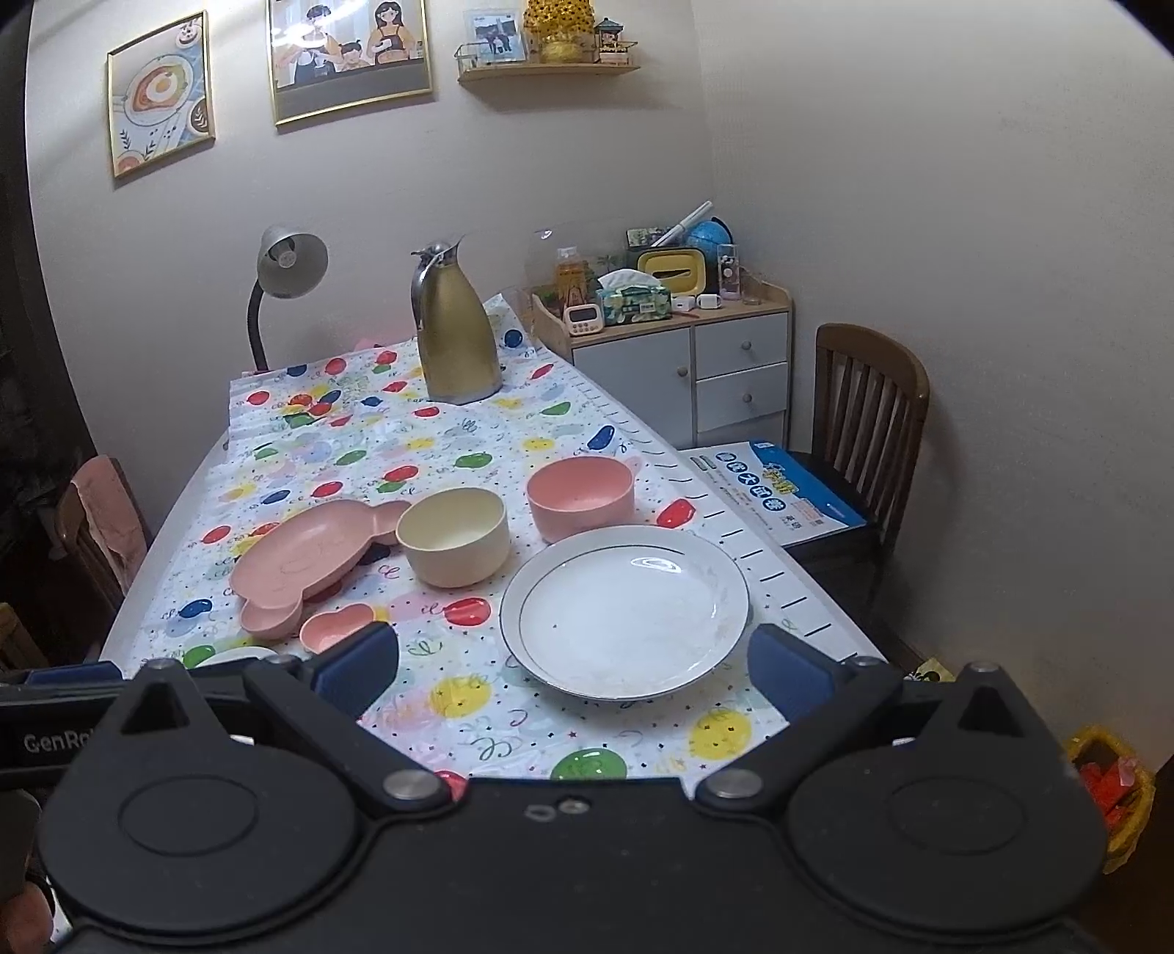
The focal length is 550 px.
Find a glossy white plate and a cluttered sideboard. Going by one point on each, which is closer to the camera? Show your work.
Glossy white plate: at (617, 614), depth ≈ 45.7 cm
Cluttered sideboard: at (706, 379), depth ≈ 124.7 cm
Comparison: 45.7 < 124.7
Closer: glossy white plate
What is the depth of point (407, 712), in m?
0.39
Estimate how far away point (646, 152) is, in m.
1.25
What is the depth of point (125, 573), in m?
0.99
